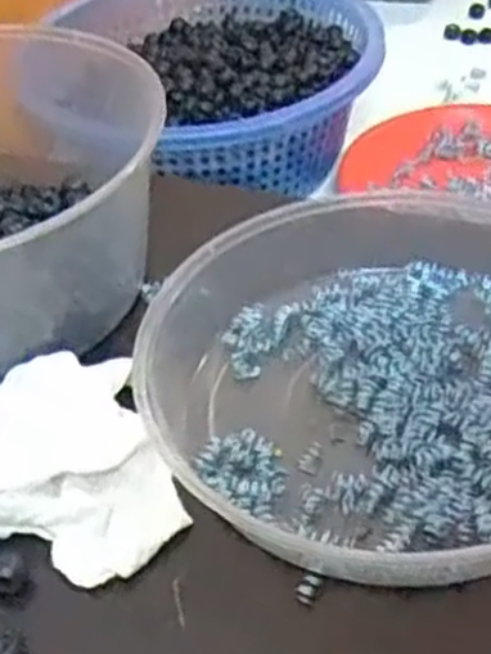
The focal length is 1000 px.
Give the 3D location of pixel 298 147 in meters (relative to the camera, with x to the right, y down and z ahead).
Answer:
(0.038, -0.129, 0.715)

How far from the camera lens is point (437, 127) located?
79.4 cm

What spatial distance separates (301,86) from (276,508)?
1.387 ft

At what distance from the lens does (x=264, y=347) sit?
1.609 feet

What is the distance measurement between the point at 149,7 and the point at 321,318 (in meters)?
0.490

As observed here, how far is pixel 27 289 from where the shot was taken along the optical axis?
1.583 ft

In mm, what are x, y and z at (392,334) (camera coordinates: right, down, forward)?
(71, 4, 483)

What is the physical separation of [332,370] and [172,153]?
0.268 metres

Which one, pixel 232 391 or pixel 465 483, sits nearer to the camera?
pixel 465 483

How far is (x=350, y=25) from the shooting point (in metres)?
0.810

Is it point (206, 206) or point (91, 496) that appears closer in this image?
point (91, 496)

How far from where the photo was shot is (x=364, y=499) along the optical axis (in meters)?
0.410

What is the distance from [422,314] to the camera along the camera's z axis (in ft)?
1.622

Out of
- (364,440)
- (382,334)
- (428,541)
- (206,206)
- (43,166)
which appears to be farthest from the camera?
(43,166)

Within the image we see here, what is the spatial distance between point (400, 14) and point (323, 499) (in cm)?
72.9

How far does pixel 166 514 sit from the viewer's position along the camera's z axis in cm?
41.7

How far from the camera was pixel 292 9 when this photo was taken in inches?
33.53

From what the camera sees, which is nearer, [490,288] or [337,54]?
[490,288]

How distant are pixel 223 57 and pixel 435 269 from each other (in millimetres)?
339

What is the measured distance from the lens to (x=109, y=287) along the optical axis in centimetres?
51.9

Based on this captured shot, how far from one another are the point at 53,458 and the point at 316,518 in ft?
0.380

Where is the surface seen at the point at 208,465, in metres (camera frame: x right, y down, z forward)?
(-0.016, 0.060, 0.430)

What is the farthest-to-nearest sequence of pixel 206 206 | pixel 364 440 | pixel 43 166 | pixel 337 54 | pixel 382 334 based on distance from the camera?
pixel 337 54, pixel 43 166, pixel 206 206, pixel 382 334, pixel 364 440
